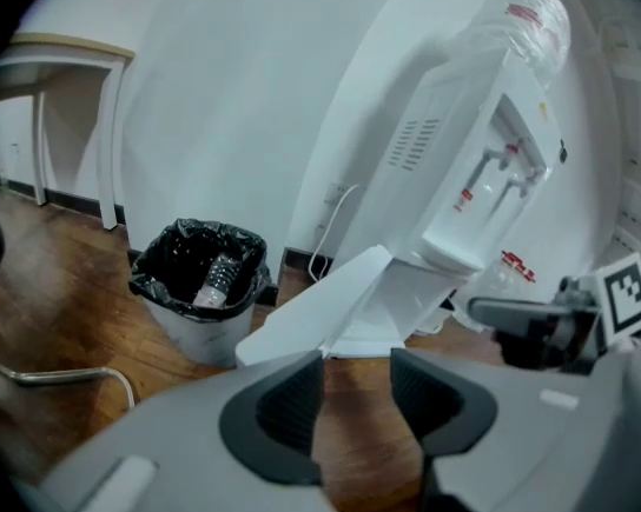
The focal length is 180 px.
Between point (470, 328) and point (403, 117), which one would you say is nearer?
point (403, 117)

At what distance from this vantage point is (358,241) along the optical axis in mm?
455

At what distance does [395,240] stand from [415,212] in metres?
0.062

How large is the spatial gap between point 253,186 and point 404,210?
0.318 metres

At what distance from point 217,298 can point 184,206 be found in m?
0.244

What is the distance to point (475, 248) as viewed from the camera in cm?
32.5

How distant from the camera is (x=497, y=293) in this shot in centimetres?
68.1

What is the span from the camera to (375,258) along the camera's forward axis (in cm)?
28.4

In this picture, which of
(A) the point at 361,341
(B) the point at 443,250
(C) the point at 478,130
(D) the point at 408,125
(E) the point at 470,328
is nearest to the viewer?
(C) the point at 478,130

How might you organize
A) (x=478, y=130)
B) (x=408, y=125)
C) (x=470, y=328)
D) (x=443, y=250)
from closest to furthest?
(x=478, y=130), (x=443, y=250), (x=408, y=125), (x=470, y=328)

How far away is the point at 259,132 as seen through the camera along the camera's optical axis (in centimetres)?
31.8

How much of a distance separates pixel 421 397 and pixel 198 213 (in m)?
0.517

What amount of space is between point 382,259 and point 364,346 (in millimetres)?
359

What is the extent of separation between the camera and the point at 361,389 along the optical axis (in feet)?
1.394

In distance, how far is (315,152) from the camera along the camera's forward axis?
55.4 centimetres

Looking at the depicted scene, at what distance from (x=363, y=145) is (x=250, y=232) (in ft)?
1.520

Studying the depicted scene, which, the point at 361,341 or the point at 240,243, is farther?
the point at 361,341

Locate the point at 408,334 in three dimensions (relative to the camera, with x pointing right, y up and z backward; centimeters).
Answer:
(29.9, -27.5, -53.2)

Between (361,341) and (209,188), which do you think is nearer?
(209,188)

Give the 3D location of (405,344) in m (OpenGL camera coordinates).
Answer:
(0.327, -0.347, -0.593)

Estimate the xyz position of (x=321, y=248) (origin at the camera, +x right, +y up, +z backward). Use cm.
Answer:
(0.2, 3.1, -75.9)

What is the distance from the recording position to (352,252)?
474 millimetres

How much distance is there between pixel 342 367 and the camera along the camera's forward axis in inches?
18.32
